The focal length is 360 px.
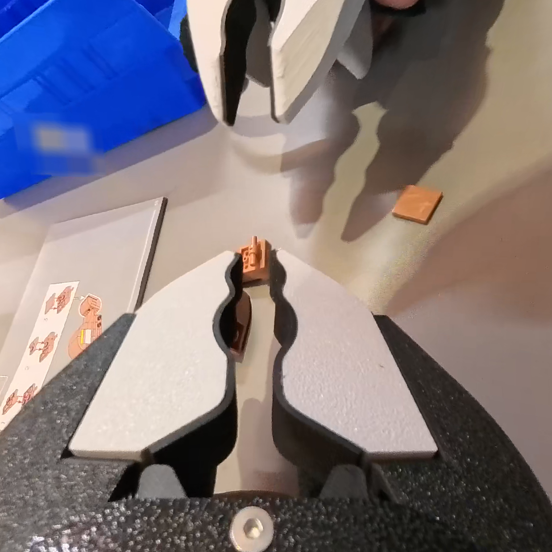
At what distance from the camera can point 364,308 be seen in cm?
9.9

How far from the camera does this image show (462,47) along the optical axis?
0.196 m

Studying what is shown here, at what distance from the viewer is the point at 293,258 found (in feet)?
0.393

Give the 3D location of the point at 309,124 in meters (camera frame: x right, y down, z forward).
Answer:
(0.019, -0.092, 0.221)

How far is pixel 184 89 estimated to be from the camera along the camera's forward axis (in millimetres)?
260

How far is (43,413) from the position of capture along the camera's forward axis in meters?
0.066

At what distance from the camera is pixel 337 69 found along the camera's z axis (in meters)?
0.231

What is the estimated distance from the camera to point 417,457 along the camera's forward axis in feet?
0.207

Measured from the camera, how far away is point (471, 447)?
65mm

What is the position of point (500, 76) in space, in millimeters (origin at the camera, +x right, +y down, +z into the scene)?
(106, -94, 179)

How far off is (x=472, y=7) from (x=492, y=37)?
0.029 metres

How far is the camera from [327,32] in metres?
0.121

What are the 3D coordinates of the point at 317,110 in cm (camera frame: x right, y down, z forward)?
(2.4, -10.0, 22.4)

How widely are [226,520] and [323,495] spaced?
0.63 inches

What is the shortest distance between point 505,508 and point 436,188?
5.49 inches
